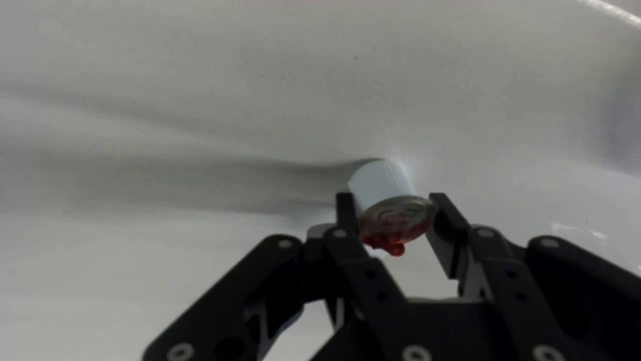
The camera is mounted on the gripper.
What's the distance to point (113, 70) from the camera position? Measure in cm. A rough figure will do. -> That's 12 cm.
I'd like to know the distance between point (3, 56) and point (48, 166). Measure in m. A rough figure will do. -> My estimate is 0.05 m.
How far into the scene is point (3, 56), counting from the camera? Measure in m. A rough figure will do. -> Point (3, 56) sits about 0.12 m away.
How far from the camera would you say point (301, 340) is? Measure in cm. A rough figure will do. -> The camera is 31 cm from point (301, 340).
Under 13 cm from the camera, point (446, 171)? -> No.
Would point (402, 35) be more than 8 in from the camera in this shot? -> No.
